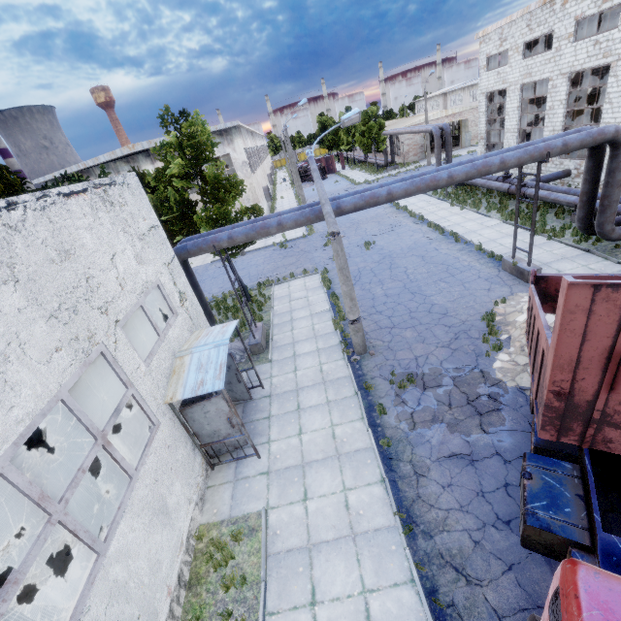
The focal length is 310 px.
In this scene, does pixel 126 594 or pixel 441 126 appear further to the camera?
pixel 441 126

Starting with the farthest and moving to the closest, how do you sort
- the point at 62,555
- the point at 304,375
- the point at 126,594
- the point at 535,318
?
the point at 304,375
the point at 62,555
the point at 535,318
the point at 126,594

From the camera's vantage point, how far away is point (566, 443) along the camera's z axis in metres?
6.11

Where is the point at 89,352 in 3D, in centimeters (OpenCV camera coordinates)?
(-415, 79, 583)

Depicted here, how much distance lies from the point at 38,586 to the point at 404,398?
10.5 metres

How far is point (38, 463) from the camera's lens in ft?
36.3

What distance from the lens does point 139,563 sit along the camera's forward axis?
5.68m

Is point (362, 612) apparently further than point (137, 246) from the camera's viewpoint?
No

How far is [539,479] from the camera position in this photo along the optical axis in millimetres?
5531

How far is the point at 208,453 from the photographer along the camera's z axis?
365 inches

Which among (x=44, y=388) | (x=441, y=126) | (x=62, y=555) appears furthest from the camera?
(x=441, y=126)

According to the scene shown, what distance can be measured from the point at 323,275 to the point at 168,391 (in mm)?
12419

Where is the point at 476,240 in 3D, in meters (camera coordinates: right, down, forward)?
(9.79, -4.14, 18.27)

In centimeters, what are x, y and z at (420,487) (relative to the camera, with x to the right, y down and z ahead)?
(261, 419, 735)

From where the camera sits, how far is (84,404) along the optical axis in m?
13.2

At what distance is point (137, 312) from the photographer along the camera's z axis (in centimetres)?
2066

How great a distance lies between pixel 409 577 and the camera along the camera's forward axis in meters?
6.00

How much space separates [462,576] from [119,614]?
598 cm

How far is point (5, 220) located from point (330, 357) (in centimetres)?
987

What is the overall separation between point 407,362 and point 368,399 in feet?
6.96

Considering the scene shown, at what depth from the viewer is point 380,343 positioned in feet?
40.3

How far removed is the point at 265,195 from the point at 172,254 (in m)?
30.9

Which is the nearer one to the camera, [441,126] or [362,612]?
[362,612]
